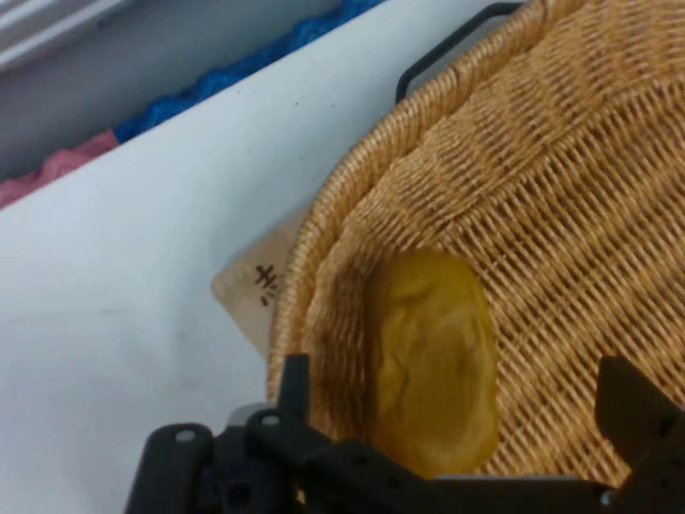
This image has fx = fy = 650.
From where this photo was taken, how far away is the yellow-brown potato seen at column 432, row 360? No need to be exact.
The estimated depth of the yellow-brown potato seen at column 432, row 360 from the camera is 244 mm.

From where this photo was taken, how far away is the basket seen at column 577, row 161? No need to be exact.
The estimated depth of the basket seen at column 577, row 161 from the camera is 313 mm.

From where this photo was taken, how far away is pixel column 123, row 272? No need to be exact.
The estimated depth of pixel column 123, row 272 from the camera is 325 mm.

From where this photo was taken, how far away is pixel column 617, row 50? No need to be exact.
The estimated depth of pixel column 617, row 50 from the camera is 309 mm.

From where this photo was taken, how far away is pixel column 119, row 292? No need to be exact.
The estimated depth of pixel column 119, row 292 from the camera is 323 mm.

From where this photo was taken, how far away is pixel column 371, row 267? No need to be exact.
The estimated depth of pixel column 371, row 267 from the camera is 296 mm.

